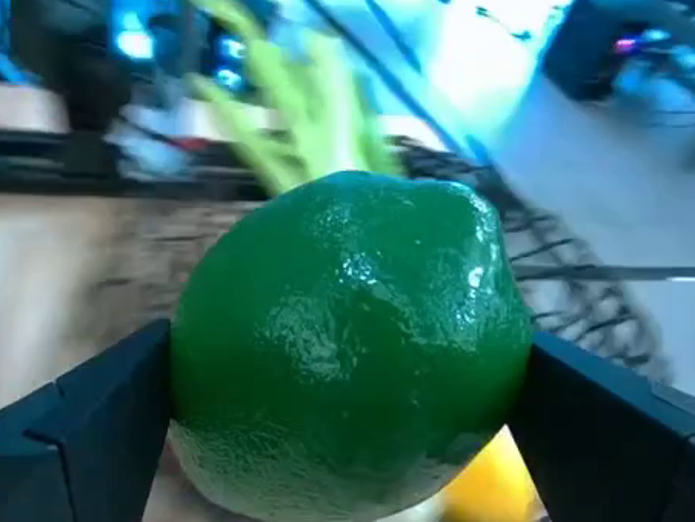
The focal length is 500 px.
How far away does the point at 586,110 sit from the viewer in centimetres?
284.5

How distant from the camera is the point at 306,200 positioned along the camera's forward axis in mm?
89

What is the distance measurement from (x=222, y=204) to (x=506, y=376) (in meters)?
0.370

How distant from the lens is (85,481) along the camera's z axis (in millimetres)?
63

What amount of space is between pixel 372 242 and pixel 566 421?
43 mm

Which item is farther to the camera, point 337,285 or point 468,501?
point 468,501

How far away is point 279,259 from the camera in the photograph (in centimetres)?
8.3

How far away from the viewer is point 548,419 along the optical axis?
0.293ft

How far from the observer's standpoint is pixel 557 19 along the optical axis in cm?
294.4

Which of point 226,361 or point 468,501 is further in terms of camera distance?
point 468,501

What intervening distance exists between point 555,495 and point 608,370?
0.023 m

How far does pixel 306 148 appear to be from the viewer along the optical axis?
0.952ft

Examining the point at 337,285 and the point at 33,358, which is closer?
the point at 337,285

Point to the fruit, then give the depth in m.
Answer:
[196, 370], 0.086 m

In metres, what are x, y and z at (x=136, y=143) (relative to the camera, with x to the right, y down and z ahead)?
(-0.181, -0.100, 0.419)

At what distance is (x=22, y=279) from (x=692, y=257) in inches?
90.72

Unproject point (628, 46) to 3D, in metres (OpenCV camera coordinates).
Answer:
(1.479, -1.132, 2.807)

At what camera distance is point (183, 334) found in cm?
8.9
